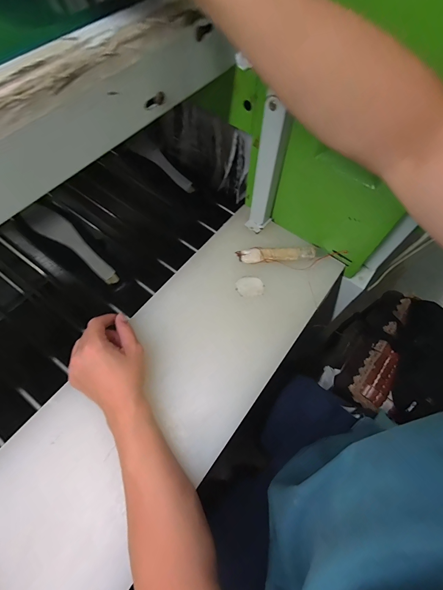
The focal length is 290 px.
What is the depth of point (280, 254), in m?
0.540
